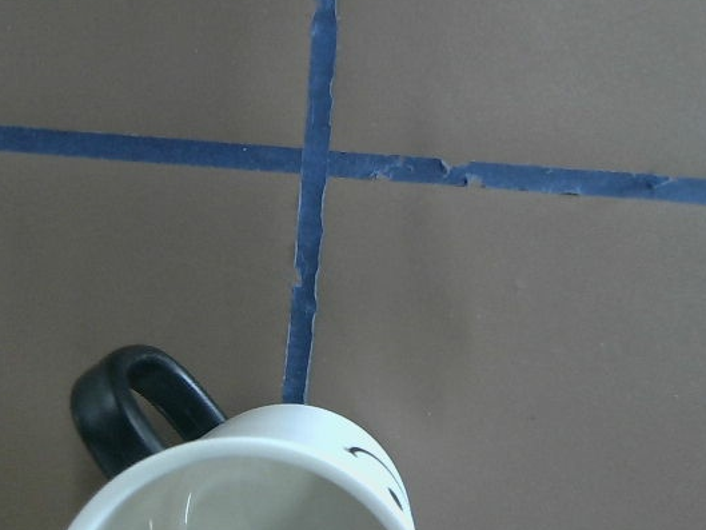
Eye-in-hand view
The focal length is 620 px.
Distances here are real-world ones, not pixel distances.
distance the spot at column 511, row 286 to the spot at column 679, row 293 ... 2.5 in
the mug at column 240, row 515 observed depth ... 8.1 in
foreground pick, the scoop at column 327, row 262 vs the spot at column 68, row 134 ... scoop not found
